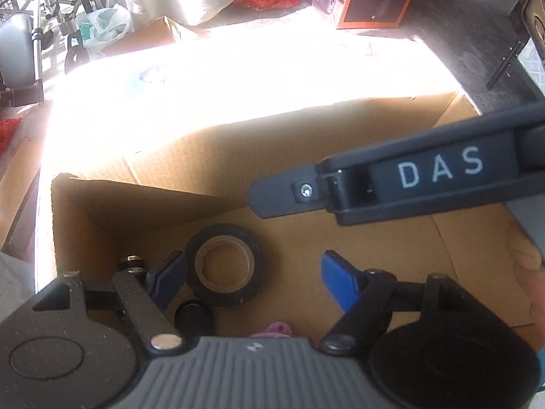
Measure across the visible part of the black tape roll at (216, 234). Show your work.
Actual size ≈ 6.5 cm
Edges: (222, 223), (228, 305)
Size in pixels = √((228 − 222)² + (305 − 223)²) = 82 px
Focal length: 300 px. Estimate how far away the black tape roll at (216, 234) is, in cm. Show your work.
Depth = focal length × actual size ÷ size in pixels = 300 × 6.5 ÷ 82 = 23.8 cm
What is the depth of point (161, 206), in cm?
21.0
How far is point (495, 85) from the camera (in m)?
1.21
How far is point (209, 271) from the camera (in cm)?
23.0
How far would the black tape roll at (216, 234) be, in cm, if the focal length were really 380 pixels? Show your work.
Depth = focal length × actual size ÷ size in pixels = 380 × 6.5 ÷ 82 = 30.1 cm
